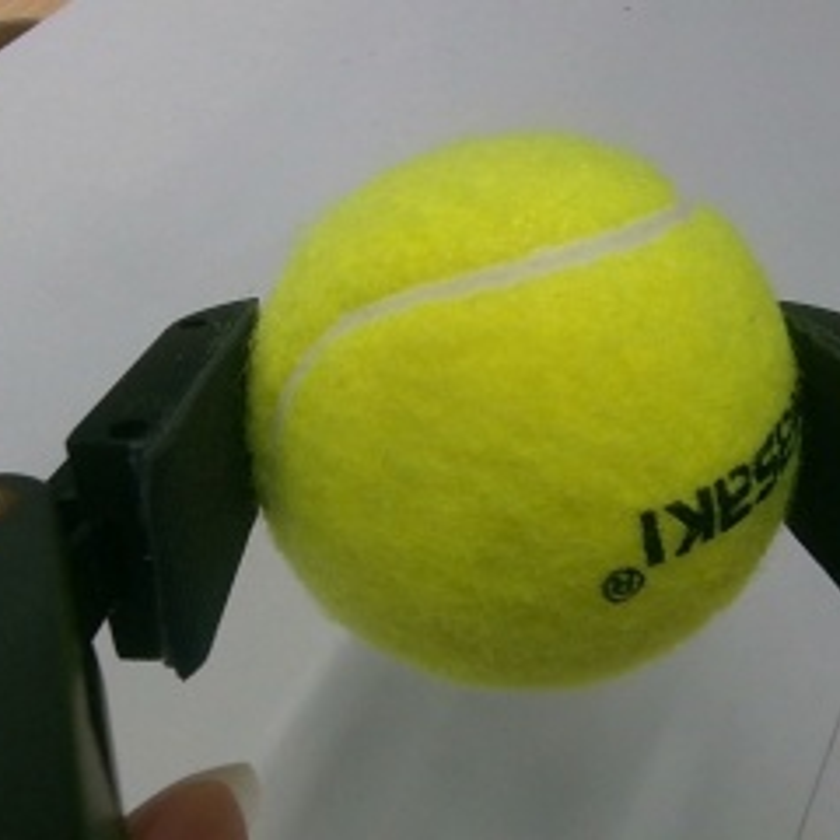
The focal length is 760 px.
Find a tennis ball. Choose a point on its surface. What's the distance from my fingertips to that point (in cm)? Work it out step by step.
Where the fingertips would meet: pixel (498, 386), depth ≈ 10.8 cm
Tennis ball: pixel (523, 425), depth ≈ 7.8 cm
Ahead = object depth − fingertip depth = 7.8 − 10.8 = -3.0 cm
Right of the fingertips ≈ 0.1 cm
Down from the fingertips ≈ 0.5 cm
Straight-line distance = √(ahead² + right² + down²) = √((-3.0)² + 0.1² + 0.5²) = 3.0 cm
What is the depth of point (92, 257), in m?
0.20
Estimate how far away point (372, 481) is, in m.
0.08
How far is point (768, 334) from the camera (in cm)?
8.9
